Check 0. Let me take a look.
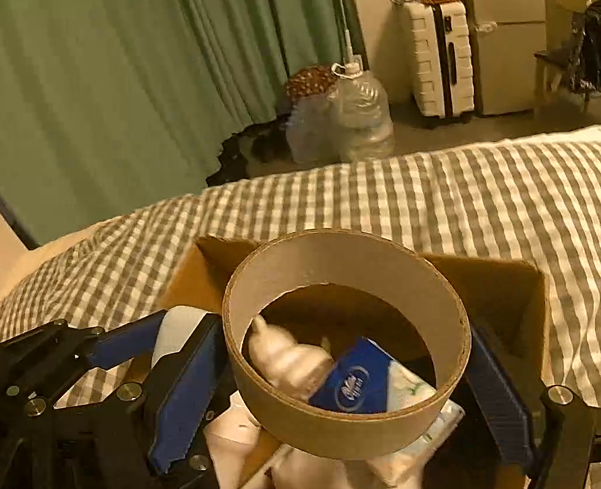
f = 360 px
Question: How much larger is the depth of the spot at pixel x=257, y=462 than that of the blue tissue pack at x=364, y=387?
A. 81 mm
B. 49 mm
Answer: B.

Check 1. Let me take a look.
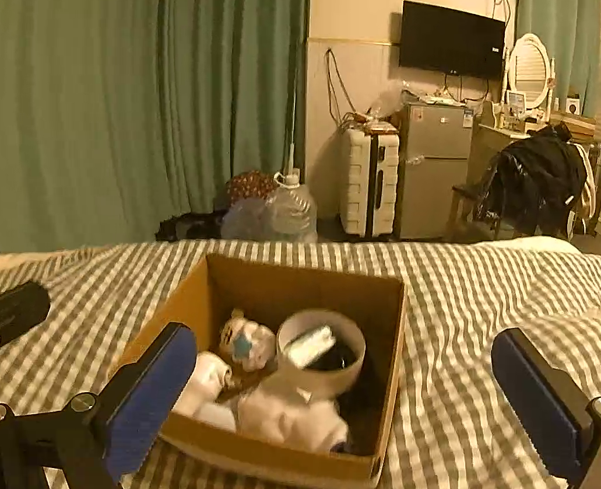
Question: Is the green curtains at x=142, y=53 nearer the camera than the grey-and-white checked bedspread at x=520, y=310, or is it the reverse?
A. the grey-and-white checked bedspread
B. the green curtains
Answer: A.

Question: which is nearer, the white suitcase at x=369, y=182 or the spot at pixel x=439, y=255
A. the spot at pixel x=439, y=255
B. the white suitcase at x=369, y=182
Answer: A.

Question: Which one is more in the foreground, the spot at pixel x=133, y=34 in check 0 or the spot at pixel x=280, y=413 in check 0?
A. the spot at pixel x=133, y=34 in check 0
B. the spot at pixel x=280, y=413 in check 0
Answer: B.

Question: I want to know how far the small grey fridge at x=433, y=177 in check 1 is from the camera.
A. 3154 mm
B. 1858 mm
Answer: B.

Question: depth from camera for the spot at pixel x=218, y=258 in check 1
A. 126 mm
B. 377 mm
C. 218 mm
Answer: B.

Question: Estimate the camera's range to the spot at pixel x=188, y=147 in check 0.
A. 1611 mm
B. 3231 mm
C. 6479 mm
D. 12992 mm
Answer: A.

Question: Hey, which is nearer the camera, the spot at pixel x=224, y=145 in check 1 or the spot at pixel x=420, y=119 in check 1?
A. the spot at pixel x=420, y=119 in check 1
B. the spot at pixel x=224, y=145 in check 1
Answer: A.

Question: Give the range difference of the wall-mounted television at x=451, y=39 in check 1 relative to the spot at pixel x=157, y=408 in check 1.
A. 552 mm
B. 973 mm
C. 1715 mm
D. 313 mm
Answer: C.

